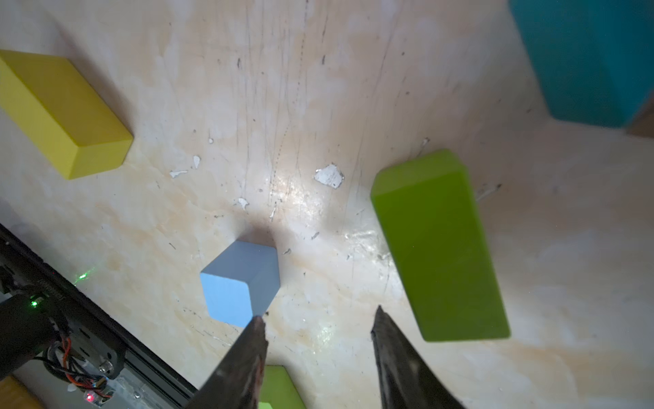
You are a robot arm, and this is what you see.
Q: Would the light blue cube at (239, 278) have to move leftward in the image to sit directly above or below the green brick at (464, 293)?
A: no
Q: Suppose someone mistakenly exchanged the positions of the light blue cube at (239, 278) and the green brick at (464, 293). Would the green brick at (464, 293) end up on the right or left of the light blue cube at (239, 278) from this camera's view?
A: left
